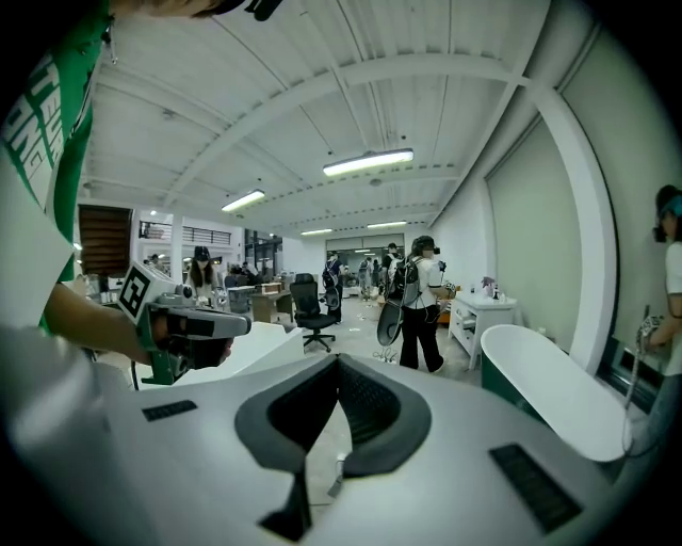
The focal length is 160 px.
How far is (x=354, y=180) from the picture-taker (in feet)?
9.180

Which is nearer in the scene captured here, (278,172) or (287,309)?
(278,172)

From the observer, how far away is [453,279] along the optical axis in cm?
340.8

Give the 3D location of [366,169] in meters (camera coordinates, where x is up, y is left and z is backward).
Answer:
(1.849, -0.442, -2.472)

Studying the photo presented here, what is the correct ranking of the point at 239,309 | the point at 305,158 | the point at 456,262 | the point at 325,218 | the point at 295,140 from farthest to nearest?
the point at 325,218
the point at 239,309
the point at 456,262
the point at 305,158
the point at 295,140

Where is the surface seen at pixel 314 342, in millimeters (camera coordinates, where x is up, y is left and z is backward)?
(-1115, 425, -2549)

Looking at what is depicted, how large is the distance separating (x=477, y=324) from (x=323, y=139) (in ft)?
9.519

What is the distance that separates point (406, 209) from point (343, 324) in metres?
3.617

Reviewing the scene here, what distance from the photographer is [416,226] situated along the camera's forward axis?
4.678m

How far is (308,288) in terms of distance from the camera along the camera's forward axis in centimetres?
269.8

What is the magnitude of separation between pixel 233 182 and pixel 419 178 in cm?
338.2

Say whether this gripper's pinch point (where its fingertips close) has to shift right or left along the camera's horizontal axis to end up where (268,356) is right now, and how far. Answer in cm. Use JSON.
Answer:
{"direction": "left", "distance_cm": 56.3}

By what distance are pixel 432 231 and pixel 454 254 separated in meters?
1.573

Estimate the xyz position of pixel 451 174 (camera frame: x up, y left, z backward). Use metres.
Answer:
(1.751, -1.910, -2.182)

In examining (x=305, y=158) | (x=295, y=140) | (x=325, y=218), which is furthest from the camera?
(x=325, y=218)

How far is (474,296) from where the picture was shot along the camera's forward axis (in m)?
1.762

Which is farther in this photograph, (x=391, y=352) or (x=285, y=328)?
(x=391, y=352)

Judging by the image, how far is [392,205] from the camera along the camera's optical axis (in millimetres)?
4170

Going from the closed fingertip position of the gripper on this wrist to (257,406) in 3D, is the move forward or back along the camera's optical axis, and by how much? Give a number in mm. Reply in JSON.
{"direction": "back", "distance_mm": 56}

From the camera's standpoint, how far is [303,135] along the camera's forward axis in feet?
5.359

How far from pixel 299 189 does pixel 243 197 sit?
3.802 ft

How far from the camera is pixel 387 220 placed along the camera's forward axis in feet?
15.263

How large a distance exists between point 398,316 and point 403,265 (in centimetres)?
49.9

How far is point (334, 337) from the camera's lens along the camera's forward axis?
8.525 ft

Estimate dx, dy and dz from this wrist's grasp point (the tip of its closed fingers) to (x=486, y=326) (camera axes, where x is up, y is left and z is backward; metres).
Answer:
(-0.507, -1.608, -1.257)

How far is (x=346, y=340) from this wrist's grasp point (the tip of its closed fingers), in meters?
2.712

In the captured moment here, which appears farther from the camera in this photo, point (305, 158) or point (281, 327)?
point (305, 158)
